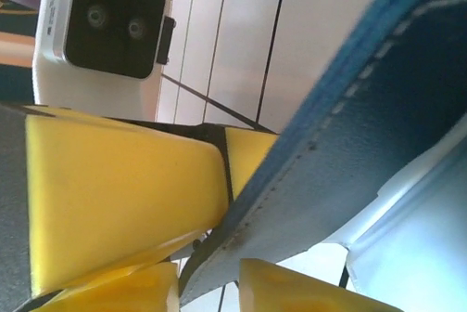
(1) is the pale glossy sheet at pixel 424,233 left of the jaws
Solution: No
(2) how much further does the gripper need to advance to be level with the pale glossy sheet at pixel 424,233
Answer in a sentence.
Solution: The pale glossy sheet at pixel 424,233 is 2.0cm ahead.
